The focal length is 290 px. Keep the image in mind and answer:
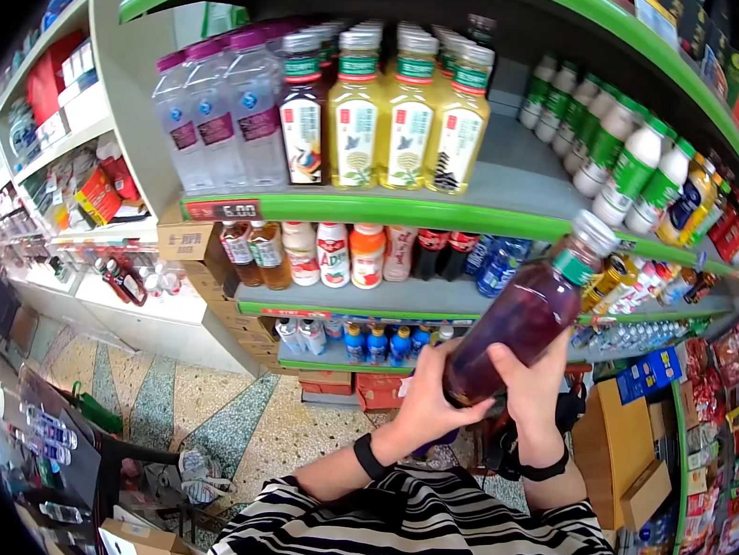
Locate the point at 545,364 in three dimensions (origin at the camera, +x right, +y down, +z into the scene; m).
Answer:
(0.169, 0.085, 0.233)

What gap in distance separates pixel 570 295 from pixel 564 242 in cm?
4.7

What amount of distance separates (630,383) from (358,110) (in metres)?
1.57

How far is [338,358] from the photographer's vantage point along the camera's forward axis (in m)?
0.89

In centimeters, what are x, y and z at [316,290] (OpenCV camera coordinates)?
(-11.7, 2.9, 63.7)

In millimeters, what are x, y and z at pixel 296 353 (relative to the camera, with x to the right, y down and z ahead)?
(-233, 238, 880)

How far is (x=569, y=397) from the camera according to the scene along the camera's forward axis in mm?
747

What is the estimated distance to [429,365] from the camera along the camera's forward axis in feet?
1.05

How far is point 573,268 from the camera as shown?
0.19 meters

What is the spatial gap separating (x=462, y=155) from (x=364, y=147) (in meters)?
0.12

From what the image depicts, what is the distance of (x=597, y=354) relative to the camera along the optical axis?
0.88m

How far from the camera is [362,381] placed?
1.12m

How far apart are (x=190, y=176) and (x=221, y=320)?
0.76m

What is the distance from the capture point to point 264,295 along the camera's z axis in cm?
64.1

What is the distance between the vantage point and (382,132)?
12.03 inches

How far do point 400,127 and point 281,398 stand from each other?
1.35m

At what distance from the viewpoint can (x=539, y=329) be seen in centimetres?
22.4

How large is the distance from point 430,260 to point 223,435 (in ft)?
4.23
